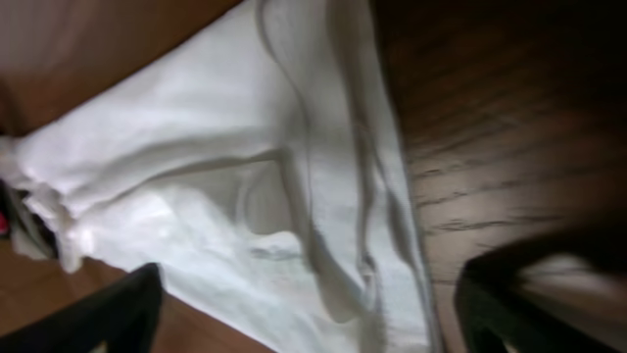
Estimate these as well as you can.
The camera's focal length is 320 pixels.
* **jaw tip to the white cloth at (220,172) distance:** 3 in
